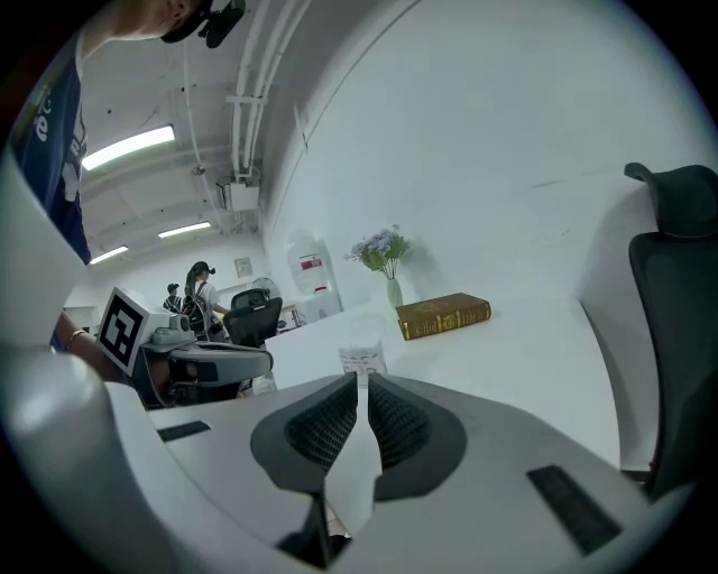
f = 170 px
I want to know how far point (275, 231) is from the camera.
A: 6.5 metres
B: 0.6 metres
C: 1.4 metres
D: 3.0 metres
Answer:
D
How far off is point (279, 205) from whoever took this picture?
A: 1.3 metres
B: 2.4 metres
Answer:
B
how far is point (310, 158) from point (252, 298) in real life
A: 1.3 metres
B: 2.8 metres
C: 6.0 metres
Answer:
A
Between point (252, 298) and point (322, 154), what's closest to the camera?
A: point (252, 298)
B: point (322, 154)
Answer:
B
